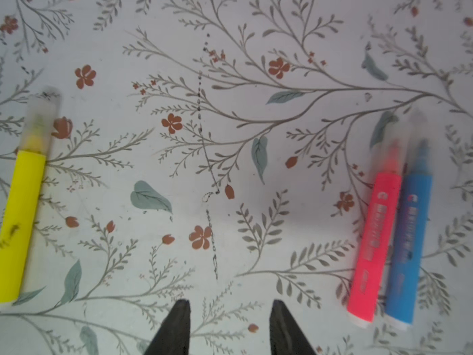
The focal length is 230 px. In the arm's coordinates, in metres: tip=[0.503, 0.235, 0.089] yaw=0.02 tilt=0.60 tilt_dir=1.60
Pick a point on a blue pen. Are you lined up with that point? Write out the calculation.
Blue pen: at (406, 246)
Going straight down, the gripper lands at: (228, 273)
Error right in the image ≈ 0.118 m
Error up in the image ≈ 0.019 m
Image right, in the arm's axes = (cos(yaw), sin(yaw)) = (cos(0.02), sin(0.02)) = (1.000, 0.020)
Image up, in the arm's axes = (-sin(yaw), cos(yaw)) = (-0.020, 1.000)
Move = error right × image right + error up × image up = 0.118 × (1.000, 0.020) + 0.019 × (-0.020, 1.000) = (0.118, 0.021) m
Goal = tip + move = (0.503, 0.235) + (0.118, 0.021) = (0.621, 0.256) m
Distance to move = √(0.118² + 0.021²) = 0.120 m
Lined up (within 0.02 m)? 0.120 ≥ 0.02, so no
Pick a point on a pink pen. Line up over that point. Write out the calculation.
Pink pen: at (371, 242)
Going straight down, the gripper lands at: (228, 273)
Error right in the image ≈ 0.094 m
Error up in the image ≈ 0.021 m
Image right, in the arm's axes = (cos(yaw), sin(yaw)) = (cos(0.02), sin(0.02)) = (1.000, 0.020)
Image up, in the arm's axes = (-sin(yaw), cos(yaw)) = (-0.020, 1.000)
Move = error right × image right + error up × image up = 0.094 × (1.000, 0.020) + 0.021 × (-0.020, 1.000) = (0.094, 0.023) m
Goal = tip + move = (0.503, 0.235) + (0.094, 0.023) = (0.597, 0.258) m
Distance to move = √(0.094² + 0.023²) = 0.097 m
Lined up already (within 0.02 m)? 0.097 ≥ 0.02, so no
